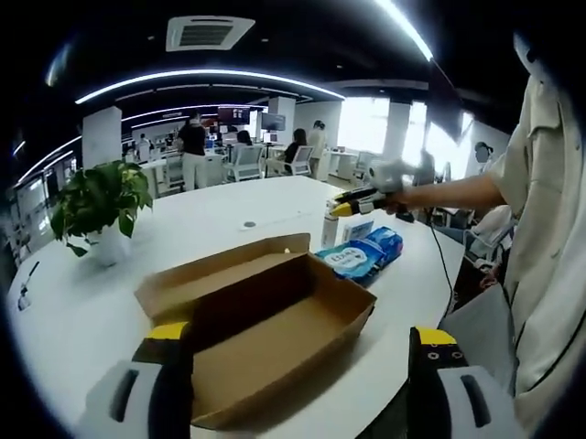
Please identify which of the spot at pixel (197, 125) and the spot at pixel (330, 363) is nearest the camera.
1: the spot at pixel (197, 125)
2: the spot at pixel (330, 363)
2
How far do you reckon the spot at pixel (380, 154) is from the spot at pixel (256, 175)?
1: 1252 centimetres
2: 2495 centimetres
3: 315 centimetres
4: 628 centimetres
3
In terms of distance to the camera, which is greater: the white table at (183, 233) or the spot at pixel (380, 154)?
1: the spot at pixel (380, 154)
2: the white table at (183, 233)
1
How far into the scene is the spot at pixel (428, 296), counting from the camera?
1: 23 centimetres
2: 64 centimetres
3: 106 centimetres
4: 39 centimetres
4
